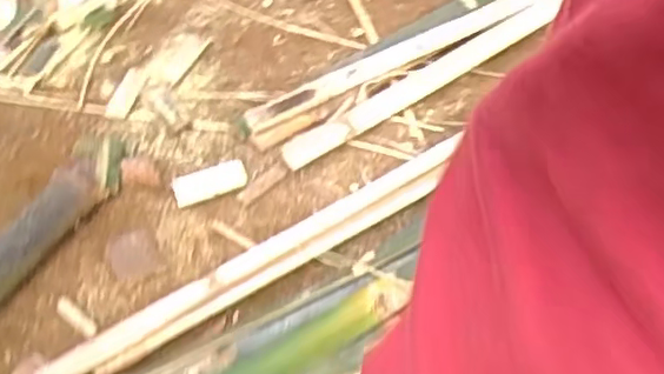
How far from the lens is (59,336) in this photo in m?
0.72

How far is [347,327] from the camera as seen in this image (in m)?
0.63

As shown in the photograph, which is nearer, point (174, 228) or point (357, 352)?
point (357, 352)

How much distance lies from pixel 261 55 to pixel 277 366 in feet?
1.67

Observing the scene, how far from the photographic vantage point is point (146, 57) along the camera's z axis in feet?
3.27

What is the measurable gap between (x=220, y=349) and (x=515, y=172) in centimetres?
51.8

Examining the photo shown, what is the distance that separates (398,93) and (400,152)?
0.312ft

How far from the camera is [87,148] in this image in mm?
852

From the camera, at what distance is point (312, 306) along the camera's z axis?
641 mm

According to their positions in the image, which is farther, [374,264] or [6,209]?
[6,209]

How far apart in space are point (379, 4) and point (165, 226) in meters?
0.47

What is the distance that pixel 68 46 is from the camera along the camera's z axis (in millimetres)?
1013

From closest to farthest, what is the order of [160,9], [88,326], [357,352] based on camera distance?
[357,352] → [88,326] → [160,9]

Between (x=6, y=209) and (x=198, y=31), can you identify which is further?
(x=198, y=31)

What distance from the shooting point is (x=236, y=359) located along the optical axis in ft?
2.02

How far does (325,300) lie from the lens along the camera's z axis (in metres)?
0.65

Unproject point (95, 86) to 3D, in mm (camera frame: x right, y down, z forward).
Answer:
(-325, -139, 975)

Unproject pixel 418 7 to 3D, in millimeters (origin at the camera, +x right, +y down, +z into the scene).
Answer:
(124, -258, 1016)

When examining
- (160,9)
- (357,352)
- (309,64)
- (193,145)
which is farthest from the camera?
(160,9)

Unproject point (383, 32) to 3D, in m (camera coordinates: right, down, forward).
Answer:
(0.072, -0.218, 0.995)

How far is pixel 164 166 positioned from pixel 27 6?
1.451ft

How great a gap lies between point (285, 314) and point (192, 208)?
21.4cm

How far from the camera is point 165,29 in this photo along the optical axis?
105.4cm
